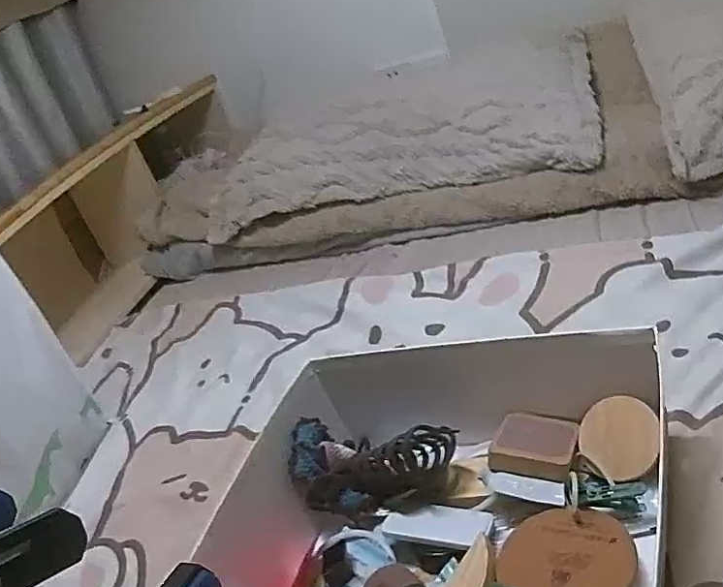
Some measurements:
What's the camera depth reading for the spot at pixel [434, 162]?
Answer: The camera is 921 mm from the spot at pixel [434, 162].
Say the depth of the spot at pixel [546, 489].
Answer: Approximately 408 mm.
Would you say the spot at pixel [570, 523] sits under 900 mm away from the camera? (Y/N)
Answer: Y
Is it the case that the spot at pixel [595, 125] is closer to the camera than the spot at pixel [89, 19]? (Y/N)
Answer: Y
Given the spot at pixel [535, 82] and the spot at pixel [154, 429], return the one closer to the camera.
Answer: The spot at pixel [154, 429], by the look of it.
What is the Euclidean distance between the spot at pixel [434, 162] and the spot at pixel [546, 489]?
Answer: About 623 mm apart.
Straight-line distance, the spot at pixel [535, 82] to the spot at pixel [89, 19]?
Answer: 1209 mm
